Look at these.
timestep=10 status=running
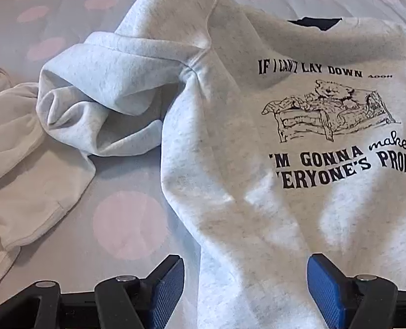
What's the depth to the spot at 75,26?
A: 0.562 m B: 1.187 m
A
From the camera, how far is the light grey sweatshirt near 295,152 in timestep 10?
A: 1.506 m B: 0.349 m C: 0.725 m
B
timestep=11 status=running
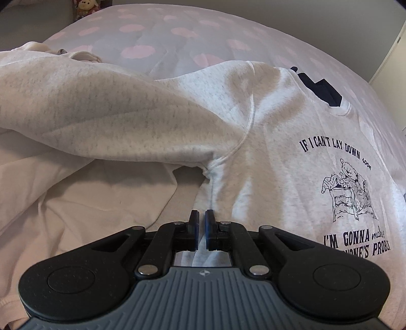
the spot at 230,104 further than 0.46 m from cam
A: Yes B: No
B
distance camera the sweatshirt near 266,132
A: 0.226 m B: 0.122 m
A
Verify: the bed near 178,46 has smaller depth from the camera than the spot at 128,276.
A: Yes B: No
B
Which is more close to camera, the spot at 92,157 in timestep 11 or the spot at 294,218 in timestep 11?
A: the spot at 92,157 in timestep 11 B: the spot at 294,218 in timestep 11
A
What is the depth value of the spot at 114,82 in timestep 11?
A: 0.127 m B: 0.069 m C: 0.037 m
A
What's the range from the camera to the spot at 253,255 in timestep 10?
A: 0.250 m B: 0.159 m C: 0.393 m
A
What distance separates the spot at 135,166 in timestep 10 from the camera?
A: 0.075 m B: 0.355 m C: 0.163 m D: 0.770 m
B
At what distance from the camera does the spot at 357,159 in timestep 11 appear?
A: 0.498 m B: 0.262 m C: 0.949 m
B
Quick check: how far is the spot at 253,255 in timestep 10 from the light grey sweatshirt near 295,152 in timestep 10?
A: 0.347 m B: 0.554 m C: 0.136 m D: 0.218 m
C
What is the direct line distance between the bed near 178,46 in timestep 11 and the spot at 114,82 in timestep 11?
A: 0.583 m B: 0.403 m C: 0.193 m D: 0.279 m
D
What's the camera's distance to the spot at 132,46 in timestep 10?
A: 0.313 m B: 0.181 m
A
